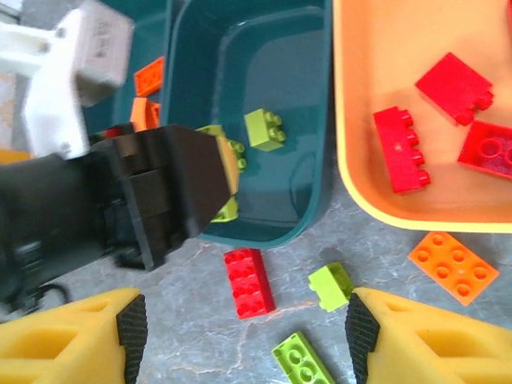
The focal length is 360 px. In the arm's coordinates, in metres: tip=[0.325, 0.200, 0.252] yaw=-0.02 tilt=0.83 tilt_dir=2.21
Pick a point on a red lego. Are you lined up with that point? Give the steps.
Red lego: at (458, 89)
Spot straight below the gripper: (406, 255)
Error right in the image ≈ 0.045 m
Error up in the image ≈ 0.115 m
Image right, in the arm's axes = (cos(yaw), sin(yaw)) = (cos(-0.02), sin(-0.02)) = (1.000, -0.020)
Image up, in the arm's axes = (-sin(yaw), cos(yaw)) = (0.020, 1.000)
Move = error right * image right + error up * image up = 0.045 * (1.000, -0.020) + 0.115 * (0.020, 1.000) = (0.047, 0.114) m
Goal = tip + move = (0.325, 0.200) + (0.047, 0.114) = (0.372, 0.314) m
Distance to move = sqrt(0.047^2 + 0.114^2) = 0.123 m
Lined up (within 0.02 m)? 0.123 >= 0.02, so no
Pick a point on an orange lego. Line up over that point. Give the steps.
Orange lego: at (441, 257)
Spot straight below the gripper: (406, 255)
Error right in the image ≈ 0.023 m
Error up in the image ≈ 0.000 m
Image right, in the arm's axes = (cos(yaw), sin(yaw)) = (cos(-0.02), sin(-0.02)) = (1.000, -0.020)
Image up, in the arm's axes = (-sin(yaw), cos(yaw)) = (0.020, 1.000)
Move = error right * image right + error up * image up = 0.023 * (1.000, -0.020) + 0.000 * (0.020, 1.000) = (0.023, 0.000) m
Goal = tip + move = (0.325, 0.200) + (0.023, 0.000) = (0.348, 0.200) m
Distance to move = sqrt(0.023^2 + 0.000^2) = 0.023 m
Lined up before the move (within 0.02 m)? 0.023 >= 0.02, so no
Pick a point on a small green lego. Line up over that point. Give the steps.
Small green lego: at (266, 134)
Spot straight below the gripper: (406, 255)
Error right in the image ≈ -0.108 m
Error up in the image ≈ 0.104 m
Image right, in the arm's axes = (cos(yaw), sin(yaw)) = (cos(-0.02), sin(-0.02)) = (1.000, -0.020)
Image up, in the arm's axes = (-sin(yaw), cos(yaw)) = (0.020, 1.000)
Move = error right * image right + error up * image up = -0.108 * (1.000, -0.020) + 0.104 * (0.020, 1.000) = (-0.106, 0.106) m
Goal = tip + move = (0.325, 0.200) + (-0.106, 0.106) = (0.219, 0.306) m
Distance to move = sqrt((-0.106)^2 + 0.106^2) = 0.150 m
Lined up before the move (within 0.02 m)? 0.150 >= 0.02, so no
